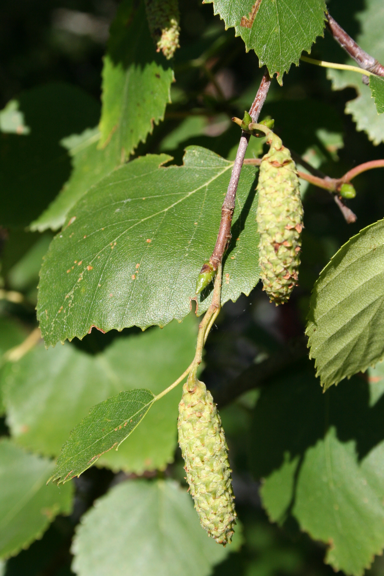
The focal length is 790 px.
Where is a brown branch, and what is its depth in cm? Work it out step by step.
Pixel: (235, 177)
Edge pixels: (213, 266), (266, 69)
Apparent size = √((266 − 213)² + (266 − 69)²) = 204 px
Physical size ≈ 3.4 cm
Distance = focal length × physical size / apparent size = 790 × 3.4 / 204 = 13.2 cm
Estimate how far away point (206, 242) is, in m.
0.144
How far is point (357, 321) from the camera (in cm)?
14.4
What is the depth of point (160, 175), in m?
0.158
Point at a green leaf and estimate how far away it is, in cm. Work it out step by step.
Pixel: (146, 247)
Edge pixels: (37, 313), (253, 180)
Apparent size = √((253 − 37)² + (313 − 180)²) = 254 px
Physical size ≈ 4.8 cm
Distance = focal length × physical size / apparent size = 790 × 4.8 / 254 = 14.9 cm
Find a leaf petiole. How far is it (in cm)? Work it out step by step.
Pixel: (337, 65)
Edge pixels: (300, 58), (376, 75)
Apparent size = √((376 − 300)² + (75 − 58)²) = 78 px
Physical size ≈ 1.5 cm
Distance = focal length × physical size / apparent size = 790 × 1.5 / 78 = 15.2 cm
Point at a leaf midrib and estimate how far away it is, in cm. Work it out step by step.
Pixel: (105, 435)
Edge pixels: (53, 478), (154, 401)
Apparent size = √((154 − 53)² + (478 − 401)²) = 127 px
Physical size ≈ 2.1 cm
Distance = focal length × physical size / apparent size = 790 × 2.1 / 127 = 13.1 cm
